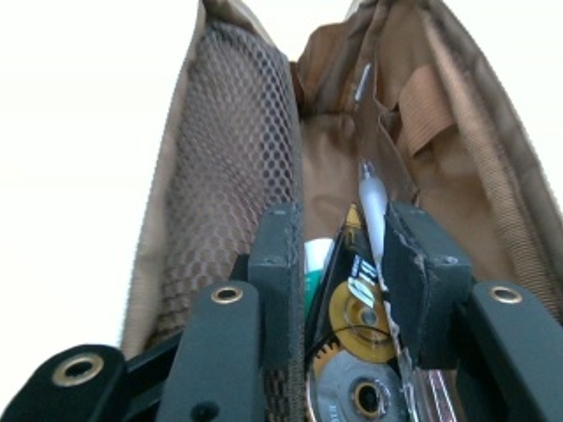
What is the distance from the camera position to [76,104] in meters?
0.25

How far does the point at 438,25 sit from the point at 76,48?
264mm

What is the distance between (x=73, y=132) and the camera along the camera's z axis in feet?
0.79

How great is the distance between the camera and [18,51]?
287 millimetres

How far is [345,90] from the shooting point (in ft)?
0.65

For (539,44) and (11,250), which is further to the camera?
(539,44)

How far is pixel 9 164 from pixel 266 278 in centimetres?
22.3

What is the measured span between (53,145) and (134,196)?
0.07 m

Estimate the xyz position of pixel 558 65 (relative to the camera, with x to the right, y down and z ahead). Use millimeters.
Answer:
(189, -99, 245)

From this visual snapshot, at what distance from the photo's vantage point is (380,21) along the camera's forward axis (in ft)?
0.51

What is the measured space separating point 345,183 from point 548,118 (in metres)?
0.14

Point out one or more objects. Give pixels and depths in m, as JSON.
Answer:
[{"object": "correction-tape dispenser", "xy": [359, 308], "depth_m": 0.126}]

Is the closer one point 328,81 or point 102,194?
point 328,81

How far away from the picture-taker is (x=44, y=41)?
11.49 inches

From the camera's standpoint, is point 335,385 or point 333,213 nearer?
point 335,385

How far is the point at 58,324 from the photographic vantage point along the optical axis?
177 mm

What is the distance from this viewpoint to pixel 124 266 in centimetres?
19.0

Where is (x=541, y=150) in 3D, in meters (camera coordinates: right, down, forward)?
(0.151, -0.035, 0.211)
